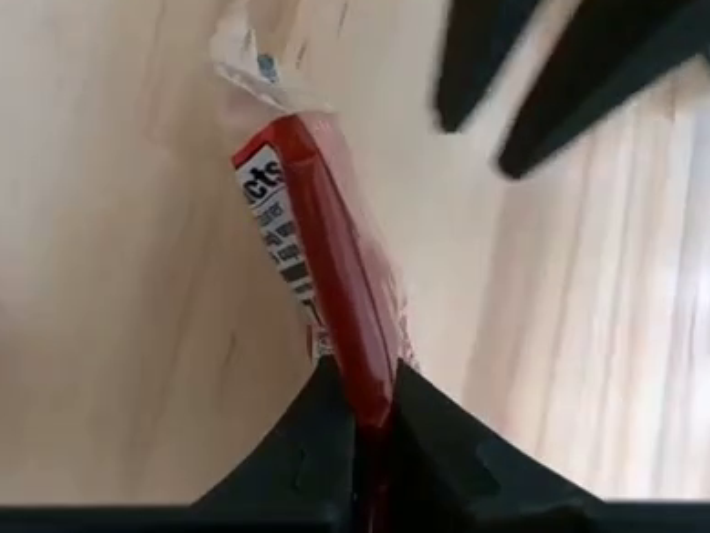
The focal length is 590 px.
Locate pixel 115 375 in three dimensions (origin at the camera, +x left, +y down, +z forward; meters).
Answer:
(0.060, 0.027, 0.143)

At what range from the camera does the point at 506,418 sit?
0.23 m

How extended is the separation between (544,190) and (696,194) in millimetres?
138

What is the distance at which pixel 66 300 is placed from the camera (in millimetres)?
136

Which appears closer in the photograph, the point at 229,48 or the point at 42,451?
the point at 42,451

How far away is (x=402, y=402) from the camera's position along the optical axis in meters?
0.08

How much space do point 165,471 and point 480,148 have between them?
161mm

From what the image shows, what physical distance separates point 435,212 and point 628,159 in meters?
0.14

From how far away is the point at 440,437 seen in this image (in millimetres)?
73

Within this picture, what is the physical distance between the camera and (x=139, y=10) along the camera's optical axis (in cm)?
15.2

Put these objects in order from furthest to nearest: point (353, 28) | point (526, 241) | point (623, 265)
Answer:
point (623, 265)
point (526, 241)
point (353, 28)

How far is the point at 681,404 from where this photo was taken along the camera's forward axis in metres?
0.32

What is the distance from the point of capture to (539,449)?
244 mm

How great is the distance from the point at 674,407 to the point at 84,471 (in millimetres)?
291

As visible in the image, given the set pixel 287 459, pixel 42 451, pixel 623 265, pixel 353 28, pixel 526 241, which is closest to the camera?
pixel 287 459

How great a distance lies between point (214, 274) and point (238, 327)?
0.02 meters

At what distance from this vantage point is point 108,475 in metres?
0.14

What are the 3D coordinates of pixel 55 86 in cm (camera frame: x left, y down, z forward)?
(7.2, -4.3, 13.8)

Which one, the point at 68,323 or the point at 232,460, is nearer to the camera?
the point at 68,323

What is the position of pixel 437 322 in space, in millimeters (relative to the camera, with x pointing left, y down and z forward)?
(-29, 20, 212)

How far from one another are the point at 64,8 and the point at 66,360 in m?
0.09

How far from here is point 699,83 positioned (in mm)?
349

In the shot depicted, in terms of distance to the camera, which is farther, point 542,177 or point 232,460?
point 542,177
